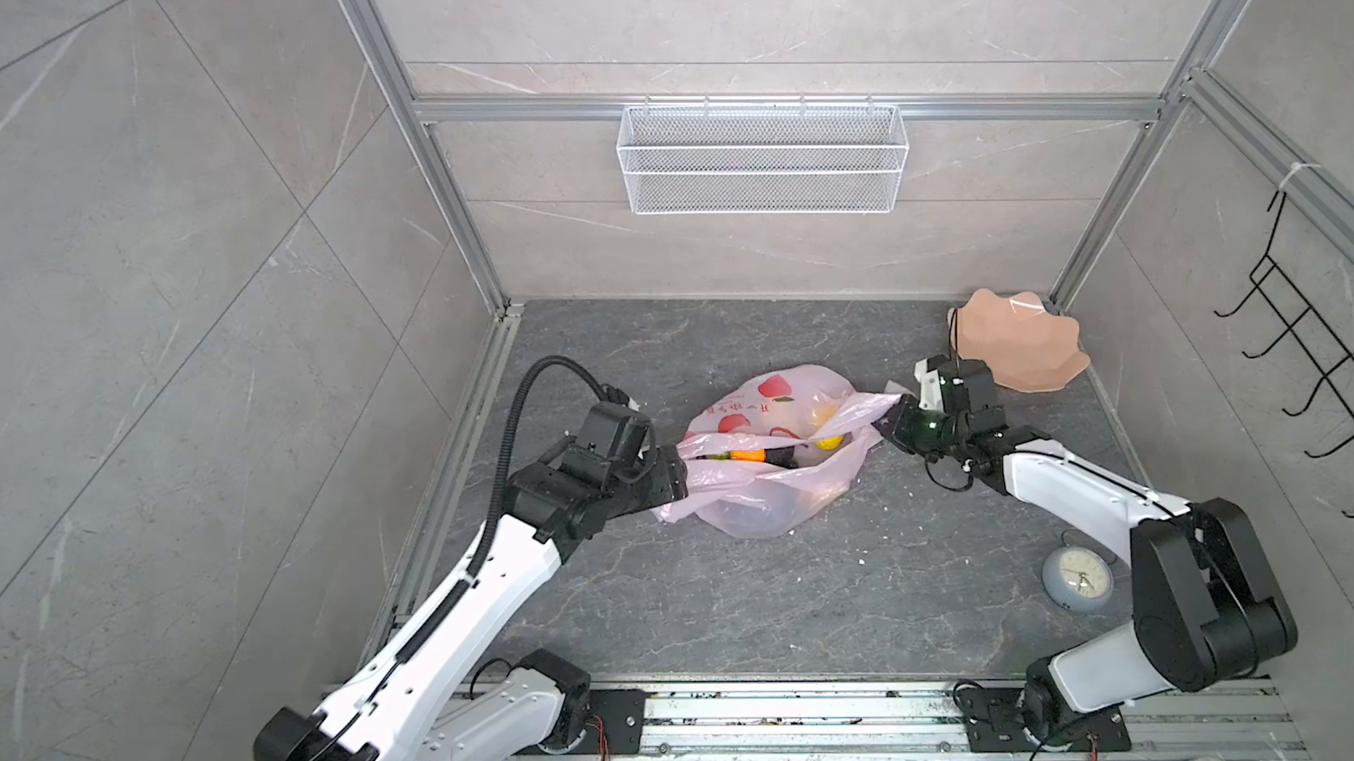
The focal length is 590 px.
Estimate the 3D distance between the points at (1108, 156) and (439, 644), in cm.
116.2
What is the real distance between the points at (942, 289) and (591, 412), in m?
0.893
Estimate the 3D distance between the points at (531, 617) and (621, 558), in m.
0.143
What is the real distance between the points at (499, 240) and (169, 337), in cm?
61.9
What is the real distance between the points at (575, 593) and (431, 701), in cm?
44.9
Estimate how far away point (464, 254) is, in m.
1.131
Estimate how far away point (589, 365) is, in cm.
112.1
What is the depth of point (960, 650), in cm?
81.0
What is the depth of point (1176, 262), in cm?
95.1
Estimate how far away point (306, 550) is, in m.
0.747
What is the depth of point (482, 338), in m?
1.239
